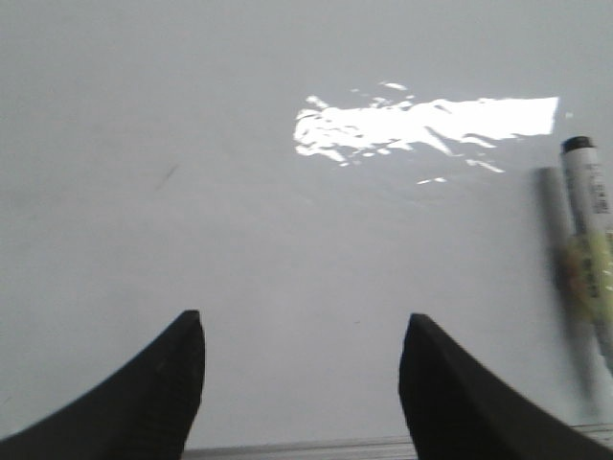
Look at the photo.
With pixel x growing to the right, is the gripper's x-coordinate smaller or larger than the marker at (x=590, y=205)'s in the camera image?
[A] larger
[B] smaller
B
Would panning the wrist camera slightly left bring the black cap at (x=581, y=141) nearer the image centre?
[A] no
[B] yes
A
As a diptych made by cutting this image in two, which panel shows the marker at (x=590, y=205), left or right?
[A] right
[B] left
A
